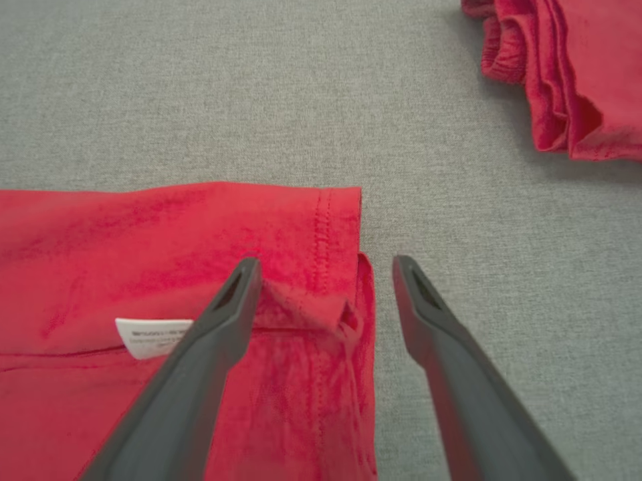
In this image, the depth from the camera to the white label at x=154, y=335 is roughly 0.12 metres.
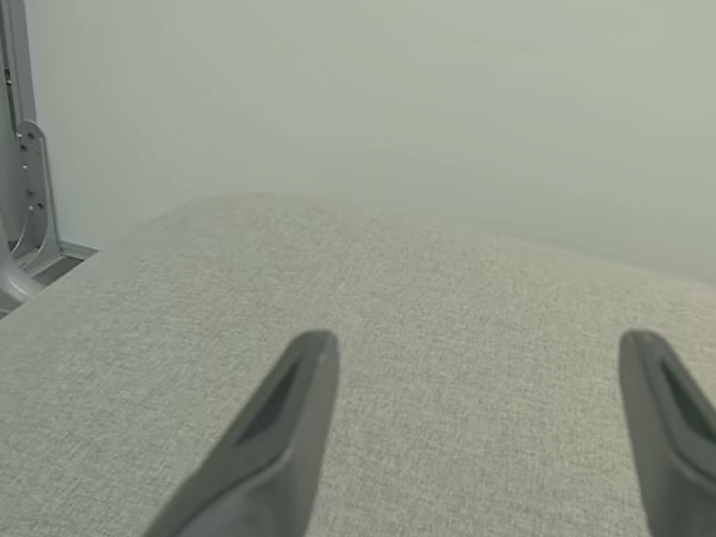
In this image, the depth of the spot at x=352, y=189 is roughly 0.85 metres.
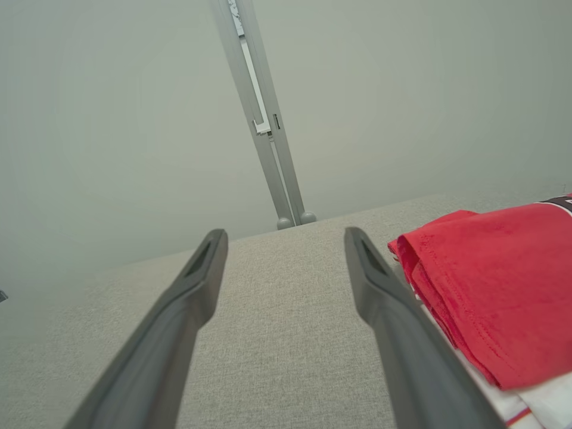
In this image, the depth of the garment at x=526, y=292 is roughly 0.21 metres.
